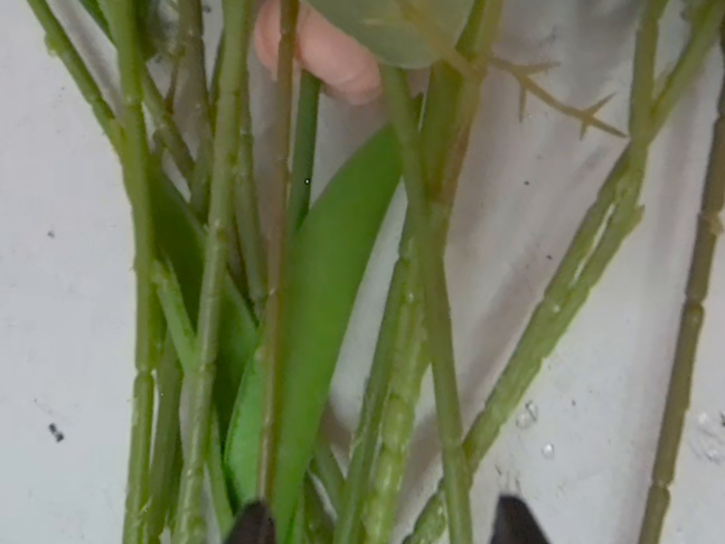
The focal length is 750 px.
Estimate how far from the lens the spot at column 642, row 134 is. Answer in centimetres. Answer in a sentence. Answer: The range from the camera to the spot at column 642, row 134 is 16.3cm.
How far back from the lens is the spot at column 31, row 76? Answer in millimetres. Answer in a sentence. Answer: Relative to the camera, the spot at column 31, row 76 sits at a depth of 214mm.
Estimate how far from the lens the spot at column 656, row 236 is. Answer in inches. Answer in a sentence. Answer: The camera is separated from the spot at column 656, row 236 by 6.6in.
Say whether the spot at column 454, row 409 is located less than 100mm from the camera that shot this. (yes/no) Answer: no
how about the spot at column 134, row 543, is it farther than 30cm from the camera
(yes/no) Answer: no
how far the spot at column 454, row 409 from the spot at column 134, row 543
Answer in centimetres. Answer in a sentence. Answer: The segment joining the spot at column 454, row 409 and the spot at column 134, row 543 has a length of 8.8cm.
